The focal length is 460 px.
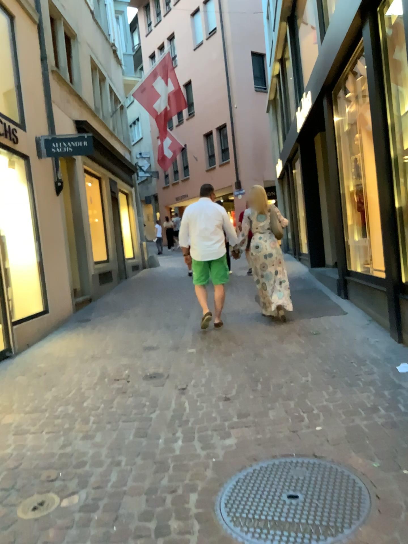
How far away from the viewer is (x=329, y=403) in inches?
120

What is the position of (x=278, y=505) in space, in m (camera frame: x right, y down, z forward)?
(0.34, 1.09, 2.08)

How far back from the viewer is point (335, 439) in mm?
2576

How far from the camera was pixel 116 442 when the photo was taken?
2.88m

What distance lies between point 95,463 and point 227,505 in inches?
35.9

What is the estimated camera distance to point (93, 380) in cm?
406

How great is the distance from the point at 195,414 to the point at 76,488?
3.26 feet

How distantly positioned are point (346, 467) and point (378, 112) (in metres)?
3.12

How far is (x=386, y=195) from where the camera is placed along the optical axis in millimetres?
4055

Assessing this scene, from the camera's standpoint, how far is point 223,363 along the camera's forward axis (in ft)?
13.9

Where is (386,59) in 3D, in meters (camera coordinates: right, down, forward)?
(1.66, -1.86, 4.11)

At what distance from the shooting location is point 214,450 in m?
2.64

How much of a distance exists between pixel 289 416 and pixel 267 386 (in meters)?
0.57

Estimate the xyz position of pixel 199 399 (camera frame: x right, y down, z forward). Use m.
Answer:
(-0.02, 1.01, 3.43)

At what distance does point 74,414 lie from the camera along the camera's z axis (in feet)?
11.0

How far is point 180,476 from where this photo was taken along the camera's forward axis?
2420 millimetres
